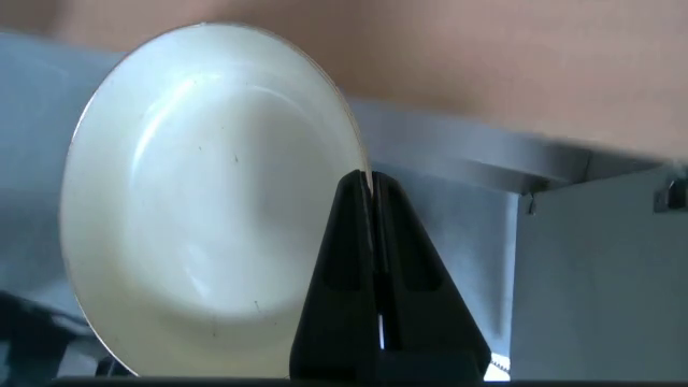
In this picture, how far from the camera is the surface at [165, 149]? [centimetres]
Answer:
approximately 17.1 centimetres
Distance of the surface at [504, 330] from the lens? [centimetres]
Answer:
approximately 85.0 centimetres
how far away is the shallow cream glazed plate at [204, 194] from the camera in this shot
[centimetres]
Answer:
approximately 16.8 centimetres
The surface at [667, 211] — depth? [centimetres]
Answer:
approximately 25.0 centimetres
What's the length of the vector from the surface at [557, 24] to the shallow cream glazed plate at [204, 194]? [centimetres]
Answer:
approximately 17.4 centimetres
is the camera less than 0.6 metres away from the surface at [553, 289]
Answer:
yes
